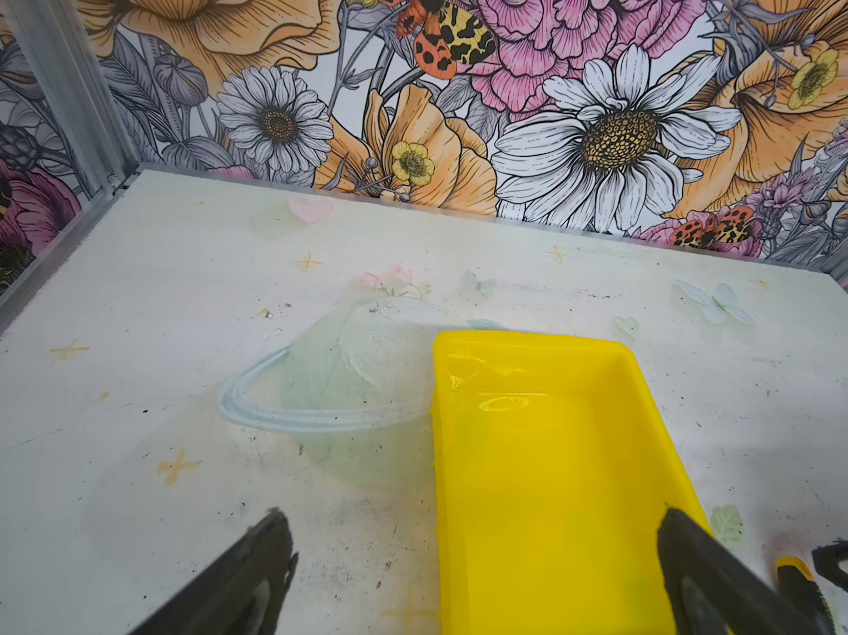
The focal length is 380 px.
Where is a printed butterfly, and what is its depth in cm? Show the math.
Location: (733, 228)
Edges: (671, 243), (751, 220)
Apparent span = sqrt((751 - 671)^2 + (243 - 220)^2) = 83 px
Real span: about 13.9 cm
Depth = focal length * real span / apparent span = 380 * 13.9 / 83 = 63.6 cm
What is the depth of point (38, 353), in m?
0.289
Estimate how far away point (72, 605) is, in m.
0.210
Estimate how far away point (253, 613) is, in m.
0.081
